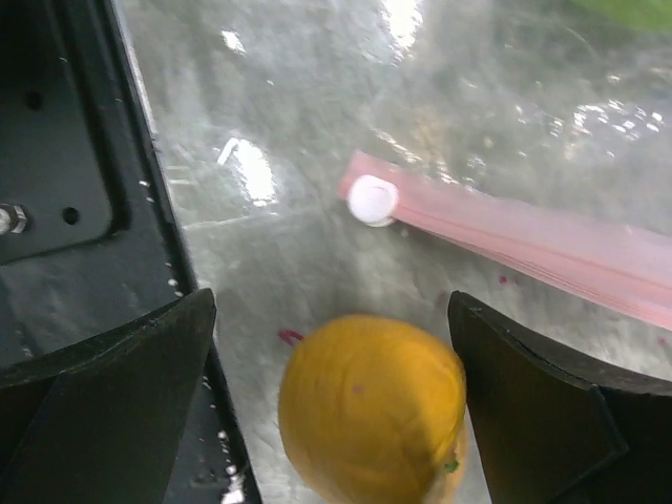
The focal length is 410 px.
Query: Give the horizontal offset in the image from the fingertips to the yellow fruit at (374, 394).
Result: right: 13 mm
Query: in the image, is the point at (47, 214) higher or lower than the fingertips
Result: higher
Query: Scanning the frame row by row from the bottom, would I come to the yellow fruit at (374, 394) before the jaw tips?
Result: yes
